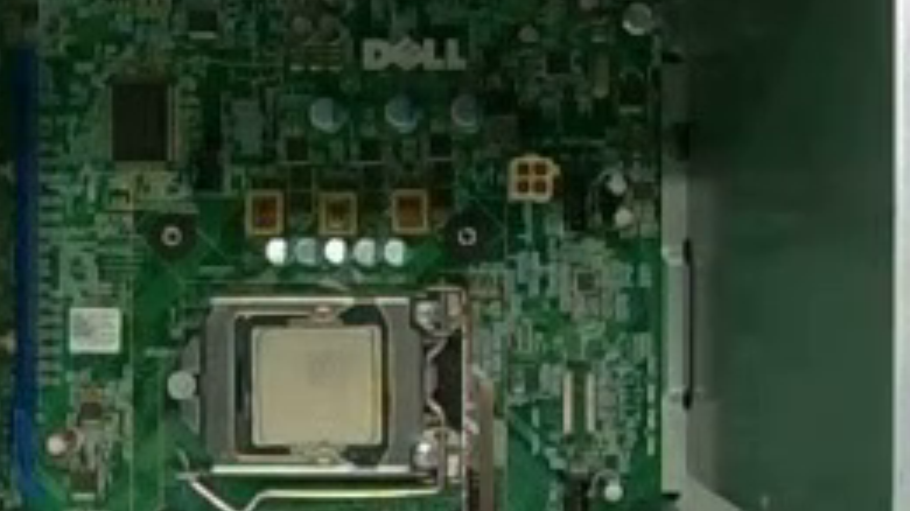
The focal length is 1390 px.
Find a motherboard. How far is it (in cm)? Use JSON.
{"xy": [141, 306], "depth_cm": 35.3}
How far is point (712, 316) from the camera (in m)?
0.341
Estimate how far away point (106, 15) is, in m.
0.353
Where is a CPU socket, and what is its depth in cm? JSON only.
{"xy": [320, 386], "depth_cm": 34.7}
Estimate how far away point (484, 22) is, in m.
0.353
